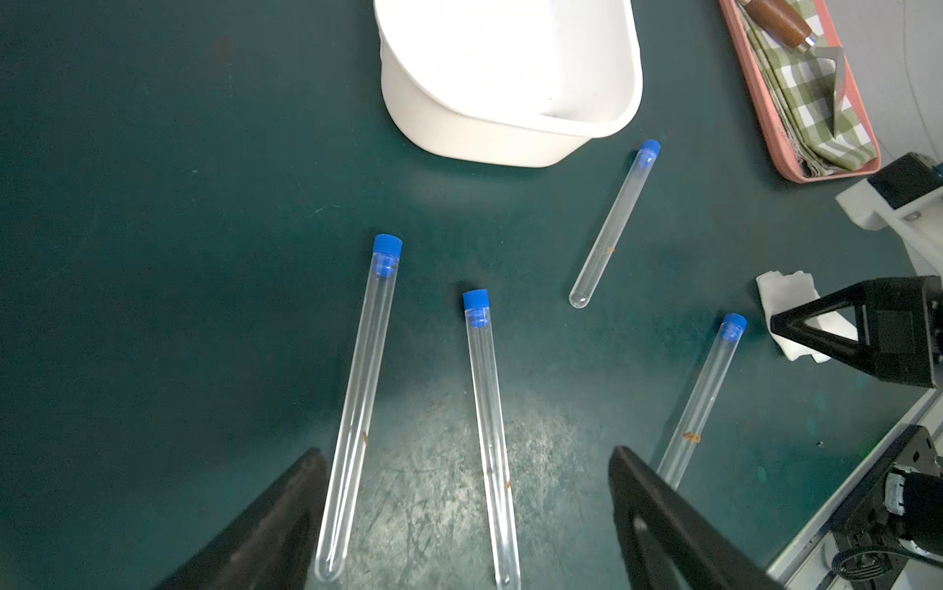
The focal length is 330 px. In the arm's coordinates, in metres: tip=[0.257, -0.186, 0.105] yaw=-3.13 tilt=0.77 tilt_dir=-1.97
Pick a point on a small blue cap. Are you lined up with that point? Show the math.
Small blue cap: pixel (388, 244)
Where the gripper would land if lowered vertically: (403, 421)
Error right in the picture ≈ -0.015 m
Error up in the picture ≈ 0.090 m
Picture right, in the arm's axes = (cos(yaw), sin(yaw)) = (cos(-3.13), sin(-3.13)) = (-1.000, -0.012)
Picture up, in the arm's axes = (-sin(yaw), cos(yaw)) = (0.012, -1.000)
Move = error right × picture right + error up × picture up = -0.015 × (-1.000, -0.012) + 0.090 × (0.012, -1.000) = (0.016, -0.090) m
Goal = tip + move = (0.257, -0.186) + (0.016, -0.090) = (0.273, -0.276) m
Length of the move = √(0.016² + (-0.090)²) = 0.091 m
Lined up (within 0.02 m)? 0.091 ≥ 0.02, so no
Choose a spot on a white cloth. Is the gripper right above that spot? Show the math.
White cloth: pixel (787, 291)
Where the gripper would land if lowered vertically: (403, 421)
Error right in the picture ≈ 0.347 m
Error up in the picture ≈ 0.088 m
Picture right, in the arm's axes = (cos(yaw), sin(yaw)) = (cos(-3.13), sin(-3.13)) = (-1.000, -0.012)
Picture up, in the arm's axes = (-sin(yaw), cos(yaw)) = (0.012, -1.000)
Move = error right × picture right + error up × picture up = 0.347 × (-1.000, -0.012) + 0.088 × (0.012, -1.000) = (-0.346, -0.092) m
Goal = tip + move = (0.257, -0.186) + (-0.346, -0.092) = (-0.089, -0.278) m
Length of the move = √((-0.346)² + (-0.092)²) = 0.358 m
Lined up (within 0.02 m)? 0.358 ≥ 0.02, so no
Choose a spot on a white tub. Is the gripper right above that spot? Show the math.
White tub: pixel (509, 80)
Where the gripper would land if lowered vertically: (403, 421)
Error right in the picture ≈ 0.071 m
Error up in the picture ≈ 0.225 m
Picture right, in the arm's axes = (cos(yaw), sin(yaw)) = (cos(-3.13), sin(-3.13)) = (-1.000, -0.012)
Picture up, in the arm's axes = (-sin(yaw), cos(yaw)) = (0.012, -1.000)
Move = error right × picture right + error up × picture up = 0.071 × (-1.000, -0.012) + 0.225 × (0.012, -1.000) = (-0.068, -0.226) m
Goal = tip + move = (0.257, -0.186) + (-0.068, -0.226) = (0.189, -0.412) m
Length of the move = √((-0.068)² + (-0.226)²) = 0.236 m
Lined up (within 0.02 m)? 0.236 ≥ 0.02, so no
